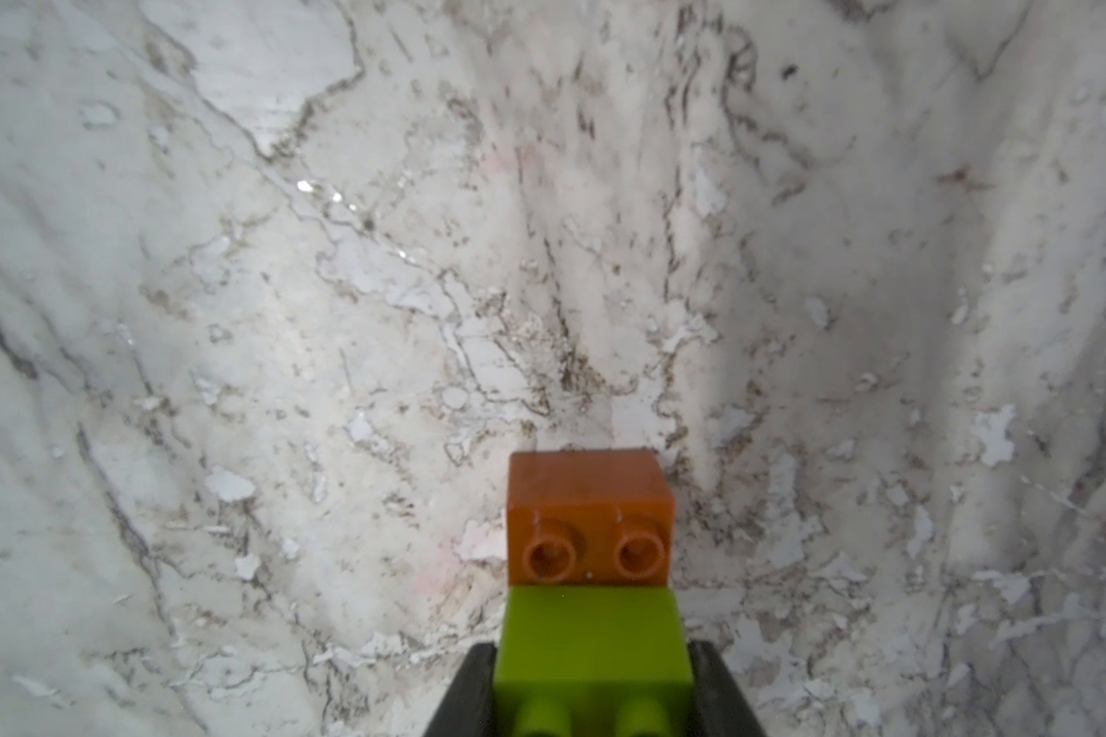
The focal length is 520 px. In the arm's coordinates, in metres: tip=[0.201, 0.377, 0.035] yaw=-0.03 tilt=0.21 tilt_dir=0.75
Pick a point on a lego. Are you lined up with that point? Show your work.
Lego: pixel (587, 498)
Spot straight below the gripper: (582, 679)
Error right in the picture: about 0.002 m
Error up in the picture: about 0.029 m
Picture right, in the arm's axes = (cos(yaw), sin(yaw)) = (cos(-0.03), sin(-0.03)) = (1.000, -0.030)
Picture up, in the arm's axes = (-sin(yaw), cos(yaw)) = (0.030, 1.000)
Move = error right * picture right + error up * picture up = 0.002 * (1.000, -0.030) + 0.029 * (0.030, 1.000) = (0.003, 0.029) m
New position = tip + move = (0.201, 0.377) + (0.003, 0.029) = (0.204, 0.406) m
Distance to move = sqrt(0.003^2 + 0.029^2) = 0.029 m
Lined up (within 0.02 m)? 0.029 >= 0.02, so no
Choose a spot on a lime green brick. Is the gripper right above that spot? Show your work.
Lime green brick: pixel (593, 676)
Spot straight below the gripper: (582, 679)
Error right in the picture: about 0.000 m
Error up in the picture: about 0.013 m
Picture right, in the arm's axes = (cos(yaw), sin(yaw)) = (cos(-0.03), sin(-0.03)) = (1.000, -0.030)
Picture up, in the arm's axes = (-sin(yaw), cos(yaw)) = (0.030, 1.000)
Move = error right * picture right + error up * picture up = 0.000 * (1.000, -0.030) + 0.013 * (0.030, 1.000) = (0.000, 0.013) m
New position = tip + move = (0.201, 0.377) + (0.000, 0.013) = (0.201, 0.390) m
Distance to move = sqrt(0.000^2 + 0.013^2) = 0.013 m
Lined up (within 0.02 m)? 0.013 < 0.02, so yes
